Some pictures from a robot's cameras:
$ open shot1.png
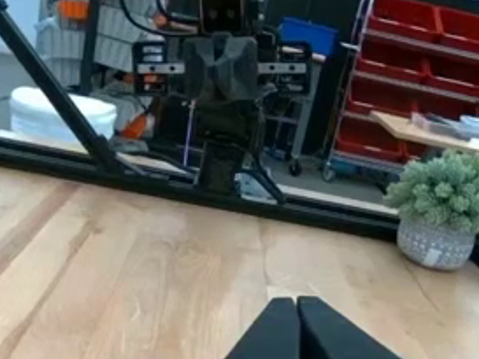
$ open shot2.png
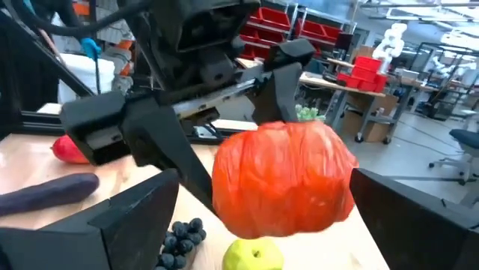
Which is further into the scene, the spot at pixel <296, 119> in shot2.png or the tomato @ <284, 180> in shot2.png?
The spot at pixel <296, 119> in shot2.png, by depth.

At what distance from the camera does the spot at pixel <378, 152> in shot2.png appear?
The depth is 307.6 centimeters.

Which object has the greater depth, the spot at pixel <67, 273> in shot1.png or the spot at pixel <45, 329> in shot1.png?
That's the spot at pixel <67, 273> in shot1.png.

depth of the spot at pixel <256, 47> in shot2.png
The camera is 377.1 centimeters from the spot at pixel <256, 47> in shot2.png.

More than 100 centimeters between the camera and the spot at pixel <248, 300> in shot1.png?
no

